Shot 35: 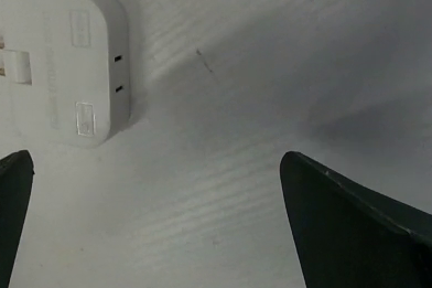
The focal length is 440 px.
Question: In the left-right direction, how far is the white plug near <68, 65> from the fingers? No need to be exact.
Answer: left: 4 cm

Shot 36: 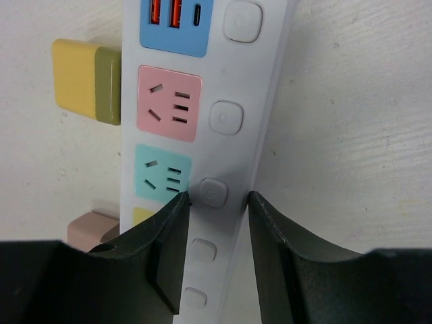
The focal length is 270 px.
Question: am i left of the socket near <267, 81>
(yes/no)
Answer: yes

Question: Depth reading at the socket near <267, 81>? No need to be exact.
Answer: 12 cm

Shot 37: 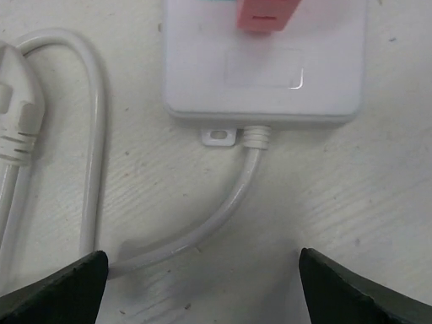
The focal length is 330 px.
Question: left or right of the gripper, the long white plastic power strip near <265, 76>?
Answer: right

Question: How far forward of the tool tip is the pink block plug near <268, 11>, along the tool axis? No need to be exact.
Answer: 3 cm

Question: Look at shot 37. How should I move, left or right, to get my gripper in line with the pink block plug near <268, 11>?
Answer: right

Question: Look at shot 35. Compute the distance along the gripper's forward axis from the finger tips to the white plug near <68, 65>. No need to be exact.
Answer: 4 cm

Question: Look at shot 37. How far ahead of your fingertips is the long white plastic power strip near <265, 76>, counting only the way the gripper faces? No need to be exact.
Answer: 4 cm

